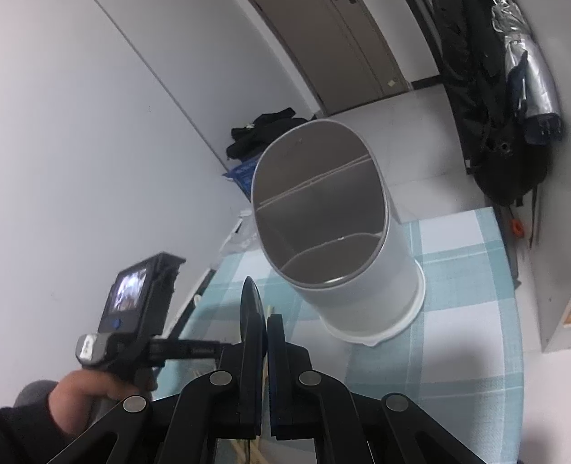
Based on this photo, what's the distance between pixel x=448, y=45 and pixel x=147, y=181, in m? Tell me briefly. The distance of pixel x=448, y=45 from pixel x=147, y=181 is about 1.147 m.
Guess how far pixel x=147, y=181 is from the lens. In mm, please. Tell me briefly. The distance from the camera to pixel x=147, y=181 is 1084 mm.
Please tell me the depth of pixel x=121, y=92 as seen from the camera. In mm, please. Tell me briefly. Along the camera's viewing axis, pixel x=121, y=92 is 1006 mm out.
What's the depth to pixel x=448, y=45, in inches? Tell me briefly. Pixel x=448, y=45 appears at a camera distance of 12.3 in.
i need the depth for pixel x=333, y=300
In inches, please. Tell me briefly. From where the picture was taken, pixel x=333, y=300 is about 8.1 in away.
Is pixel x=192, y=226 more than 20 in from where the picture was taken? Yes.
